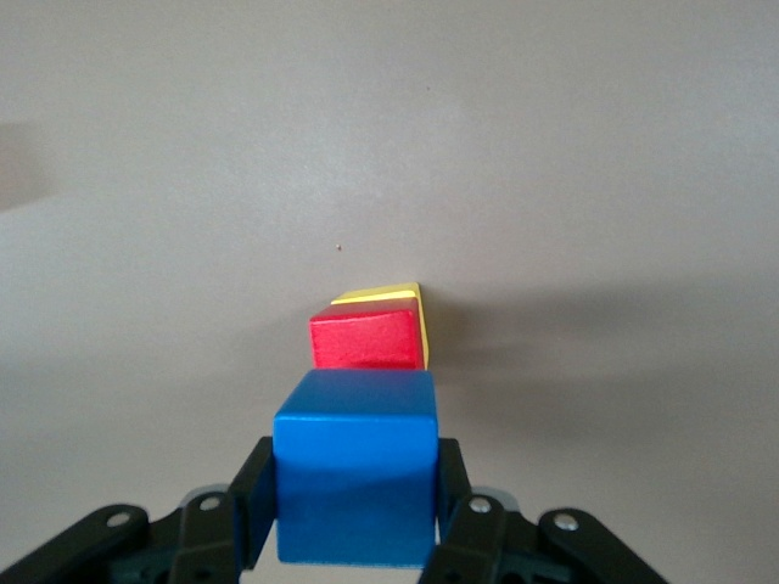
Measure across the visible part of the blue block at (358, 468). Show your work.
Actual span ≈ 4.6 cm
Endpoints: (276, 468), (435, 468)
Span in the image = 435 - 276 = 159 px
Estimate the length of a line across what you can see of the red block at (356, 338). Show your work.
Actual span ≈ 5.1 cm
Endpoints: (311, 342), (421, 333)
Span in the image = sqrt((421 - 311)^2 + (342 - 333)^2) = 110 px
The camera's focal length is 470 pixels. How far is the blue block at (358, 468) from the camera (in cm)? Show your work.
Depth = focal length * actual span / span in the image = 470 * 4.6 / 159 = 13.6 cm
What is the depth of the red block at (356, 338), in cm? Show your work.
Depth = focal length * actual span / span in the image = 470 * 5.1 / 110 = 21.8 cm
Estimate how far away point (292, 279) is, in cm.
31.8
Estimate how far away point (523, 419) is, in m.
0.314
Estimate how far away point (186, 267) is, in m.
0.325
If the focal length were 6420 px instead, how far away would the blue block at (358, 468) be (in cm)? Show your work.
Depth = focal length * actual span / span in the image = 6420 * 4.6 / 159 = 185.7 cm
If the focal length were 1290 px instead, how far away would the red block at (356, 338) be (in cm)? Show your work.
Depth = focal length * actual span / span in the image = 1290 * 5.1 / 110 = 59.8 cm
